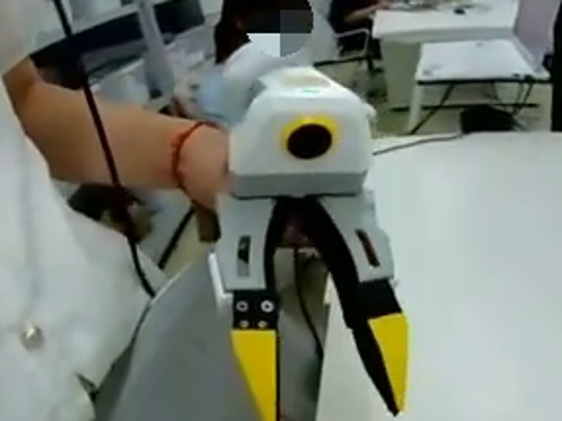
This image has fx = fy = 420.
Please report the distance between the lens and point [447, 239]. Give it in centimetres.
48.2
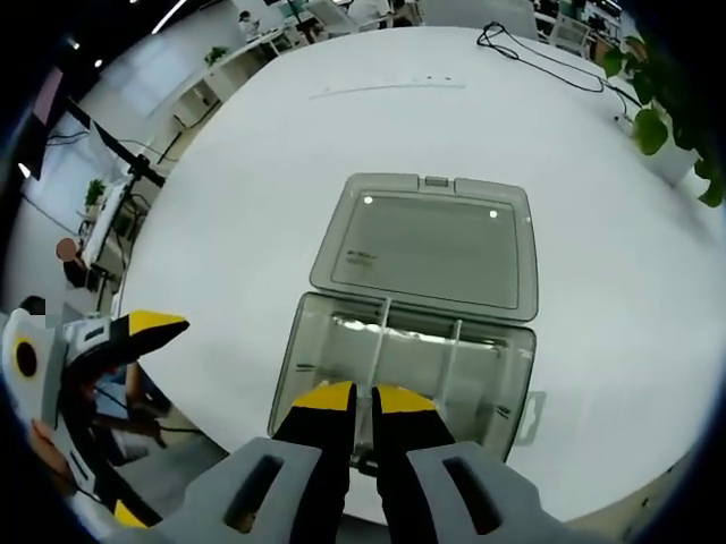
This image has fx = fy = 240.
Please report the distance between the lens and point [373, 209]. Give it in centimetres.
19.9
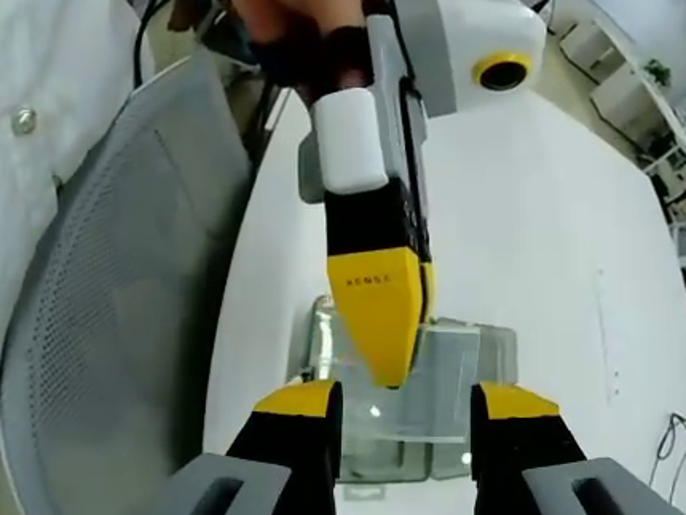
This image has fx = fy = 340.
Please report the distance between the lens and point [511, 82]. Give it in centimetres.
12.3
